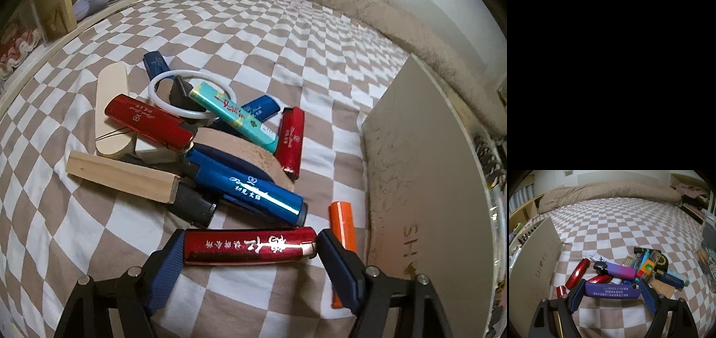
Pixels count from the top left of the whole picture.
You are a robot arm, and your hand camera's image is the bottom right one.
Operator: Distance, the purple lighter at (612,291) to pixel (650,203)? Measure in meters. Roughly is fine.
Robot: 0.80 meters
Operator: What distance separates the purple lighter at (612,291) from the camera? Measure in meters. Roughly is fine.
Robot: 0.10 meters
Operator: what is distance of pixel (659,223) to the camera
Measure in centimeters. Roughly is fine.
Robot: 31 centimeters
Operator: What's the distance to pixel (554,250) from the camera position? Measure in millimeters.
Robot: 182 millimeters
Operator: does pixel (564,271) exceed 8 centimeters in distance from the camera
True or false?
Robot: True
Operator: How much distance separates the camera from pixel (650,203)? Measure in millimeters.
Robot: 552 millimeters
